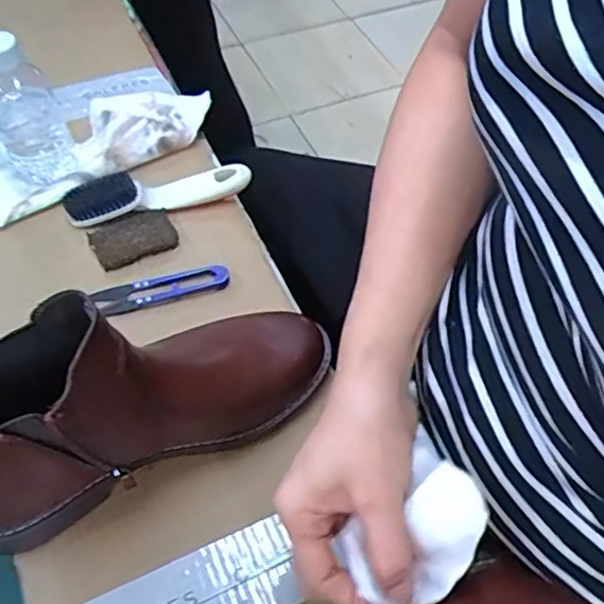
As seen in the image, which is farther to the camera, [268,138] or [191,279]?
[268,138]

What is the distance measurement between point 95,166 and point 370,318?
1.204 ft

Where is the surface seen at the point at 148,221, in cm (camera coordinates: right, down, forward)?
(-13.7, -7.2, 55.1)

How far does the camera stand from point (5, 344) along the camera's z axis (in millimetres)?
324

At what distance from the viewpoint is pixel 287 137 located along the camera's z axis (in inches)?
65.81

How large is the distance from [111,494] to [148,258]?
20.5 centimetres

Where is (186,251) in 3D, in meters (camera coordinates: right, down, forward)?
(-0.101, -0.045, 0.542)

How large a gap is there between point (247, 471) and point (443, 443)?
0.533ft

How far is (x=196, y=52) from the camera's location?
1.110 m

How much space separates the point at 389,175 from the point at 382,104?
1558 mm

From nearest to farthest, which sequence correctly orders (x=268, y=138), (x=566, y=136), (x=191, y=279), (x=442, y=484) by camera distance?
(x=566, y=136)
(x=442, y=484)
(x=191, y=279)
(x=268, y=138)

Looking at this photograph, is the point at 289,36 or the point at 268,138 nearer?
the point at 268,138

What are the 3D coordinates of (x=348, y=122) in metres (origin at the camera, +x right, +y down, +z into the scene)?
(0.132, -0.506, 1.733)

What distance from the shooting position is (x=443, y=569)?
297 mm

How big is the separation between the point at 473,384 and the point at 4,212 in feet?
1.437

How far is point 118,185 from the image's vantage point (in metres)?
0.547

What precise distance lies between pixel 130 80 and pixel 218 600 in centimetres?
52.4

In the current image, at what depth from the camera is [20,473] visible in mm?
343

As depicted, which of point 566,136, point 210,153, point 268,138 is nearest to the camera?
point 566,136

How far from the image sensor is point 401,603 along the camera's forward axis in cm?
30.1

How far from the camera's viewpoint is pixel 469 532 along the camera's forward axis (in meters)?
0.283

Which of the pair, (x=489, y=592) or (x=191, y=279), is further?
(x=191, y=279)

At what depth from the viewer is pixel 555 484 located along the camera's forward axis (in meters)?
0.295
